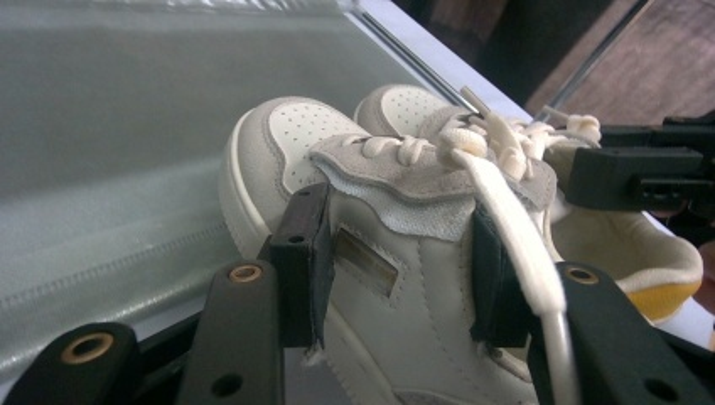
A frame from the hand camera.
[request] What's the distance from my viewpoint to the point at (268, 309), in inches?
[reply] 2.4 inches
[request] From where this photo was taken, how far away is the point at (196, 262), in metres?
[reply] 0.165 metres
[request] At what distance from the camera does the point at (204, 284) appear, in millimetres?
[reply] 160 millimetres
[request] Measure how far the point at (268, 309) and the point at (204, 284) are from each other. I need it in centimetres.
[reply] 11.4 centimetres
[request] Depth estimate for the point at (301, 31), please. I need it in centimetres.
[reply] 35.0 centimetres
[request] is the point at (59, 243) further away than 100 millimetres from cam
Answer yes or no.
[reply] yes
